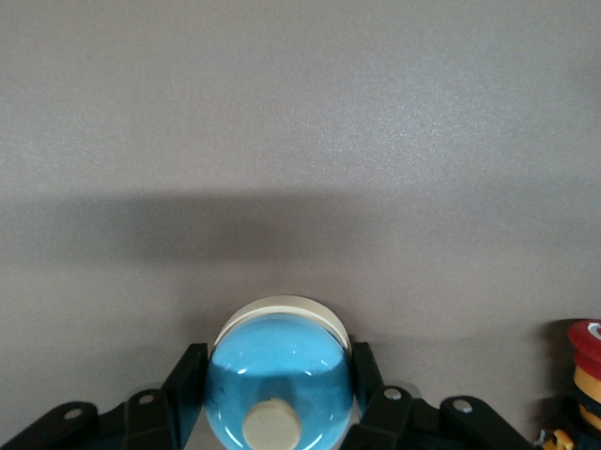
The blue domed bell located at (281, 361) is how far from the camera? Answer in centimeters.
12.5 cm
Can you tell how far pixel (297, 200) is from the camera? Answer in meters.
0.150 m
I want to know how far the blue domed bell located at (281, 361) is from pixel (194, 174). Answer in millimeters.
81 mm
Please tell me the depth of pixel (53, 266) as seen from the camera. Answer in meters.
0.155 m
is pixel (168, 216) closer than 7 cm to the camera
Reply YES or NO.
NO
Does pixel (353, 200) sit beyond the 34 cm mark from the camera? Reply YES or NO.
NO
